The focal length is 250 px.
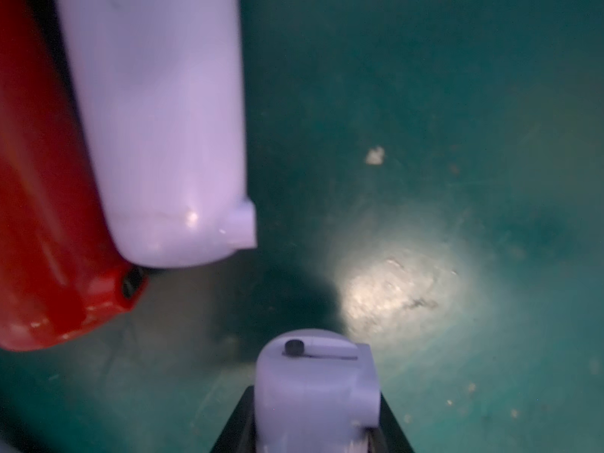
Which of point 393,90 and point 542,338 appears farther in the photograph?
point 542,338

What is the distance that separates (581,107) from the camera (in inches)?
3.54

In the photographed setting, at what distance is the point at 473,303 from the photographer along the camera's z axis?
107 mm

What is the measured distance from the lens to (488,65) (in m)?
0.086

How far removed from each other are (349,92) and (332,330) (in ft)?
0.282

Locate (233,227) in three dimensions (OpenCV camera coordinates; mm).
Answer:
(-18, 0, 66)

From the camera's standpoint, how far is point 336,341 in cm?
7.6

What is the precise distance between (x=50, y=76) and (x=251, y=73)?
5.2 cm

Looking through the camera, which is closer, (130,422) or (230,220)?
(230,220)

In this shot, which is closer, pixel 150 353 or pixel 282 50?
pixel 282 50

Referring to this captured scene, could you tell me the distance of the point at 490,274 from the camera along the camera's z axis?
0.341 feet

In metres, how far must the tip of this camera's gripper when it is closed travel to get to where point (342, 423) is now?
0.030

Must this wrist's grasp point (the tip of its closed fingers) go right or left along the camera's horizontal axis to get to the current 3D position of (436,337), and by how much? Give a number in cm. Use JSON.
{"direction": "right", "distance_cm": 5.7}

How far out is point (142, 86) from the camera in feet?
0.166

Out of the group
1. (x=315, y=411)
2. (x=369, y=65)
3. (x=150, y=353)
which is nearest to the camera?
(x=315, y=411)

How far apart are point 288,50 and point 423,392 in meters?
0.145

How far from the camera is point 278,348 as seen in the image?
0.074 metres

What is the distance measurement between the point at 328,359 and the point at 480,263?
0.077 metres

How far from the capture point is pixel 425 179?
94 millimetres

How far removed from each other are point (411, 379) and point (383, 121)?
4.19 inches

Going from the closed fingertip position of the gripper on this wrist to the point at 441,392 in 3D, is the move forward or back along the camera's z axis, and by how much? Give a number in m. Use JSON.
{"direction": "forward", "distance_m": 0.024}

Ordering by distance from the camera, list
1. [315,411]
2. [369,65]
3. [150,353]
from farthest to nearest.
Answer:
[150,353], [369,65], [315,411]

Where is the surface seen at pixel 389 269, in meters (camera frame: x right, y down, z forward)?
(0.035, 0.016, 0.101)

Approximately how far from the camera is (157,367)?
0.107m

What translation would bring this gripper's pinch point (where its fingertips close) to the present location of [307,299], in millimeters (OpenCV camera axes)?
(0, -26, 9)

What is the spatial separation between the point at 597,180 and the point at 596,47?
4.4 cm

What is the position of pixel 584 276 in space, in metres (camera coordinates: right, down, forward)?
(0.123, 0.020, 0.106)
